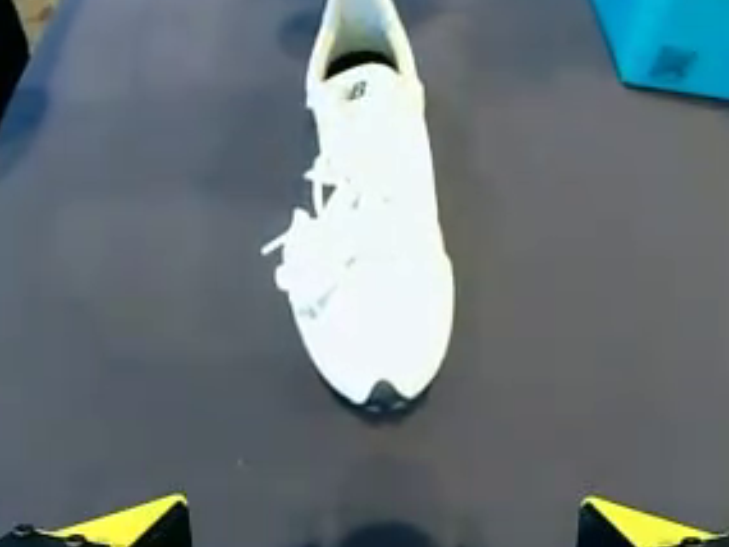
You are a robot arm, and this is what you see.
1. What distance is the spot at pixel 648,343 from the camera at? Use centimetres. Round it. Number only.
35
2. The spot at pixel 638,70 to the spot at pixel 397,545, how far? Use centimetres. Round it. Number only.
45
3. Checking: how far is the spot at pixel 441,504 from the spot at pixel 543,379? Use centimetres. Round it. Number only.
11
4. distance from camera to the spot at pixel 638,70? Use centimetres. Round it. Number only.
43
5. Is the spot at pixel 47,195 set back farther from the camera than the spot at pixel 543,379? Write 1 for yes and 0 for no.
1
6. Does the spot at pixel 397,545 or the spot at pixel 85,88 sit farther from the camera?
spot at pixel 85,88
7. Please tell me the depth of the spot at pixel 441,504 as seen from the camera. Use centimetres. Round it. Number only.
32
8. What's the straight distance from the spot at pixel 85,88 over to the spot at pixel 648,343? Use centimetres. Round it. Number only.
57
